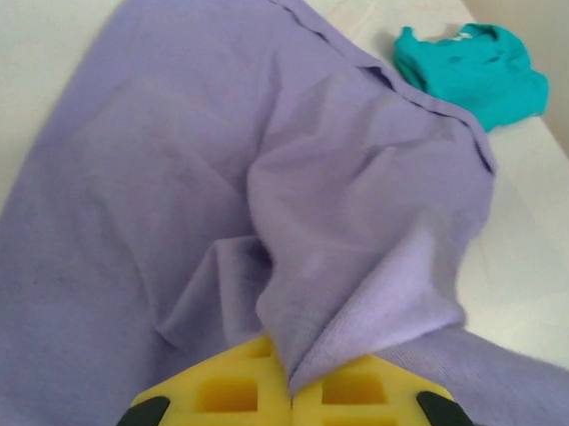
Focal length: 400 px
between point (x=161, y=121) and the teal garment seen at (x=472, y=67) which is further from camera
The teal garment seen at (x=472, y=67)
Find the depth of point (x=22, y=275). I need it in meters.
Approx. 0.222 meters
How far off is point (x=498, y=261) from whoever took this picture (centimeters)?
Approx. 41.4 centimeters
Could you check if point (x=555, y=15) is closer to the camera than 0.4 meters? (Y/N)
N
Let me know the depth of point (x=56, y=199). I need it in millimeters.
Approx. 245 millimeters
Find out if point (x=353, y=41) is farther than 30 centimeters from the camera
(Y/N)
Y
